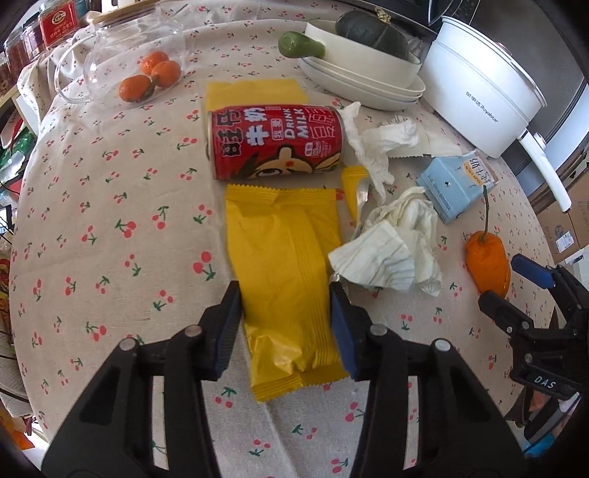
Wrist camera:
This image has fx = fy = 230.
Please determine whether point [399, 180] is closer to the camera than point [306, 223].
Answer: no
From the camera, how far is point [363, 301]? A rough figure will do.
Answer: That's 132 millimeters.
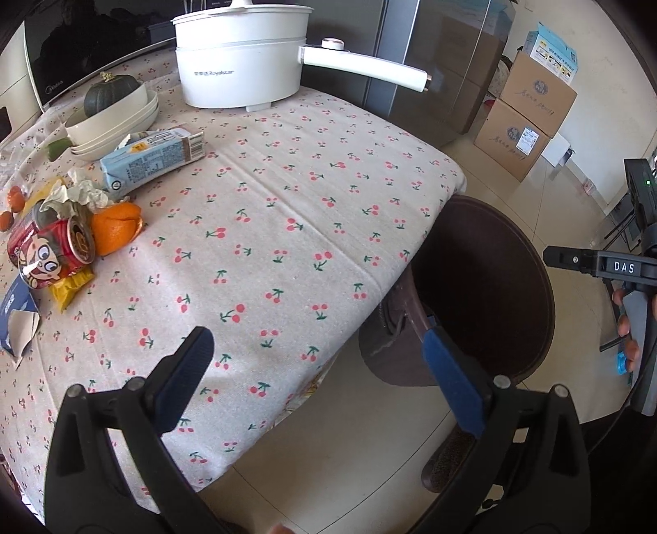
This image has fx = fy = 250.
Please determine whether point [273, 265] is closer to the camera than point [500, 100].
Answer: yes
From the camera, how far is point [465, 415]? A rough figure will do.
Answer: That's 62 millimeters.
